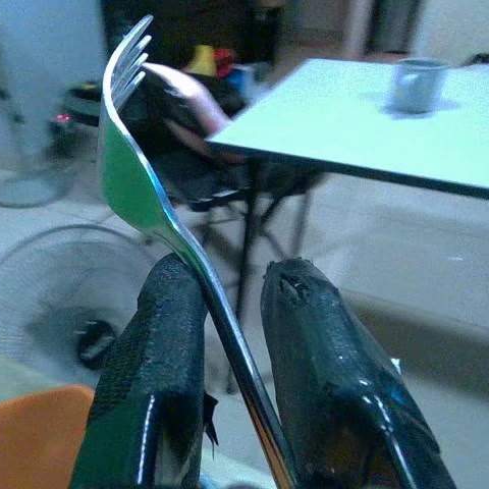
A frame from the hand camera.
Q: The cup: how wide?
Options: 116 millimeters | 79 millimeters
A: 79 millimeters
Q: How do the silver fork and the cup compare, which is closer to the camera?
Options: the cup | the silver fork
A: the silver fork
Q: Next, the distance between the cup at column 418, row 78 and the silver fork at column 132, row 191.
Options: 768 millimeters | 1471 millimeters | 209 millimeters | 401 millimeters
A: 768 millimeters
